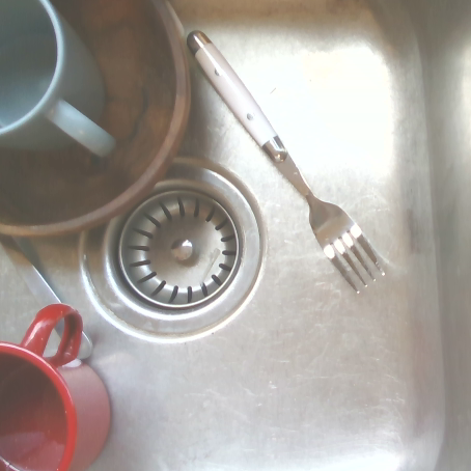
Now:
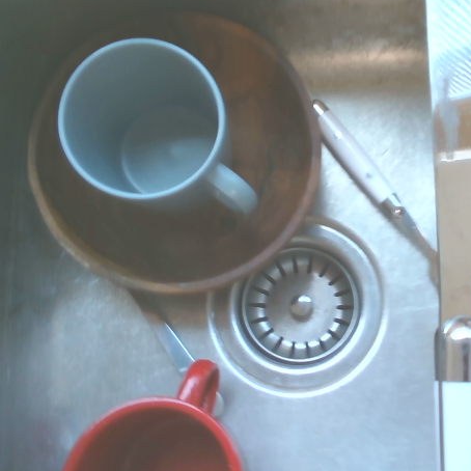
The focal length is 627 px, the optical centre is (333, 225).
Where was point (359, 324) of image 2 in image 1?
[238, 270]
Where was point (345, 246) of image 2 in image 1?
[228, 190]
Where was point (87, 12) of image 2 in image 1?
out of view
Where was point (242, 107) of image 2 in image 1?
[116, 37]
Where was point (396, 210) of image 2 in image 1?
[277, 154]
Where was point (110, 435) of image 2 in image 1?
out of view
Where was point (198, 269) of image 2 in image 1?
[61, 210]
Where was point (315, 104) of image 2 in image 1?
[195, 36]
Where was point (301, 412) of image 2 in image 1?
[171, 357]
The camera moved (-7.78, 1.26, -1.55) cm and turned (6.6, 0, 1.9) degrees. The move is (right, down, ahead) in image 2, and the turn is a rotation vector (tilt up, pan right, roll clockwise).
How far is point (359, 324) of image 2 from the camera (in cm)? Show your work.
In image 1: (238, 270)
Lens distortion: small
Without the rotation = (238, 270) rotated by (-6.6, 0, -1.9) degrees = (239, 347)
Parallax in x = 239 - 359 = -120 px
Pixels from centre = 239 - 333 = -94 px
Depth = (focal length × move right - pixels from centre × move ahead) / parallax = (627 × (-7.78) - (-94) × (-1.55)) / (-120) = (-4878.06 - 145.7) / (-120) = -5023.76 / (-120) = 41.9 cm
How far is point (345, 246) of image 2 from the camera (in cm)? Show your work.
In image 1: (228, 190)
Lens distortion: small
Without the rotation = (228, 190) rotated by (-6.6, 0, -1.9) degrees = (228, 266)
Parallax in x = 228 - 345 = -117 px
Pixels from centre = 228 - 333 = -105 px
Depth = (focal length × move right - pixels from centre × move ahead) / parallax = (627 × (-7.78) - (-105) × (-1.55)) / (-117) = (-4878.06 - 162.75) / (-117) = -5040.81 / (-117) = 43.1 cm
